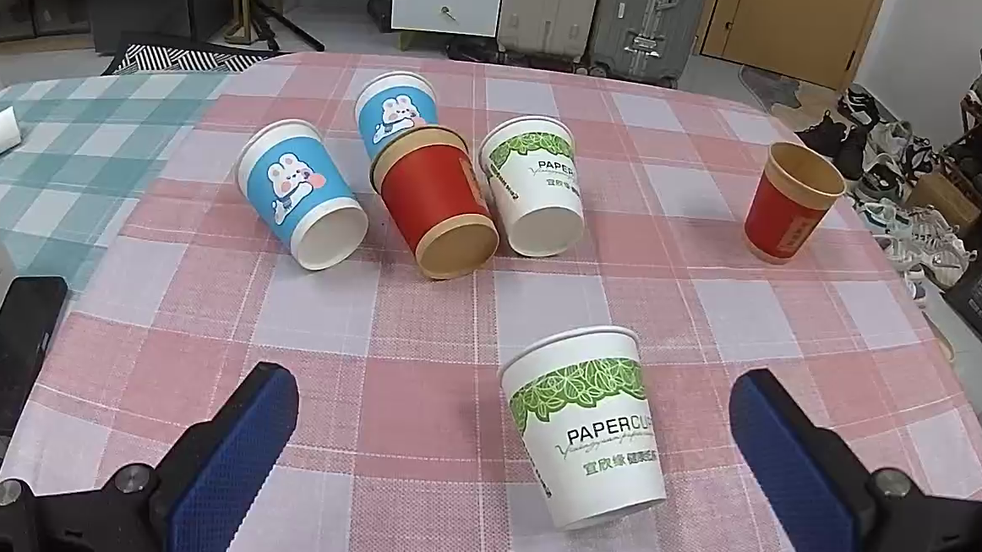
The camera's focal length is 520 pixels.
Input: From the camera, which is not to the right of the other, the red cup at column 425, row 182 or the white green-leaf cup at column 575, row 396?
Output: The red cup
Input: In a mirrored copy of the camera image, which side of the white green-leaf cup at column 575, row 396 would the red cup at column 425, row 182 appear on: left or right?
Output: Right
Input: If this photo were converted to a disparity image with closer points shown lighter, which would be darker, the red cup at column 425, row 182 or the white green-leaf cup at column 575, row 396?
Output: The red cup
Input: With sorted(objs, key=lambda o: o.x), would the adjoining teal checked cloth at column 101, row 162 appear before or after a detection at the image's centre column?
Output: Before
